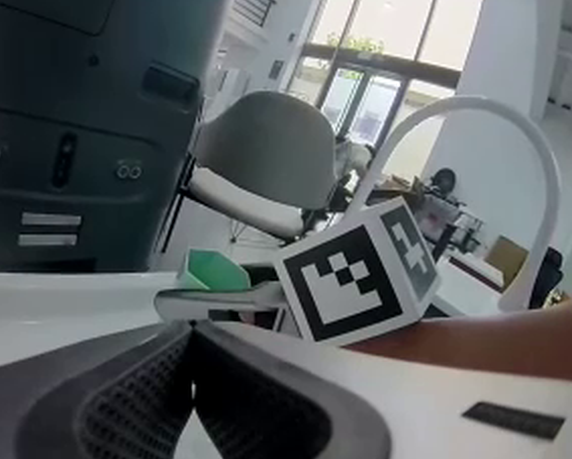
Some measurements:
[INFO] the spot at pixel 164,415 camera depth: 8.9 cm
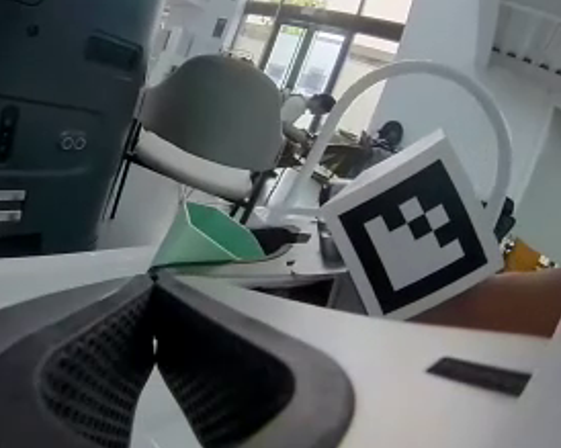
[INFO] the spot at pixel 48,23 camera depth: 25.4 cm
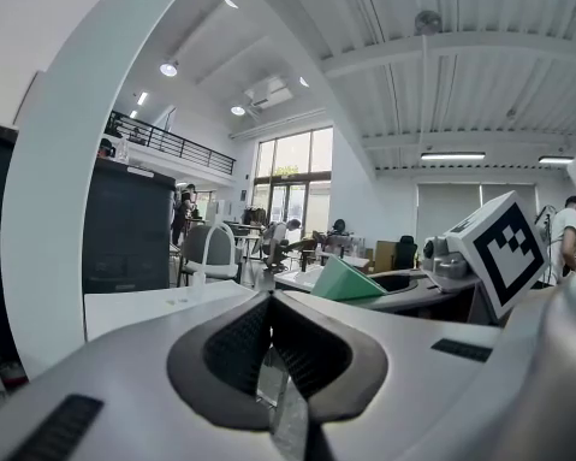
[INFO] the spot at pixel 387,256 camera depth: 430.4 cm
